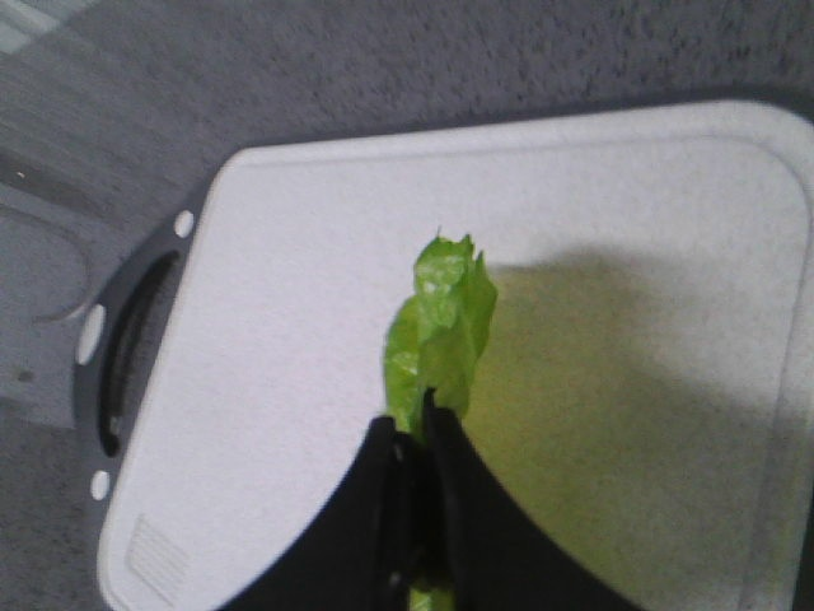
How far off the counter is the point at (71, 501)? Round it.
0 cm.

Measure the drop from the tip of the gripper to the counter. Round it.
8 cm.

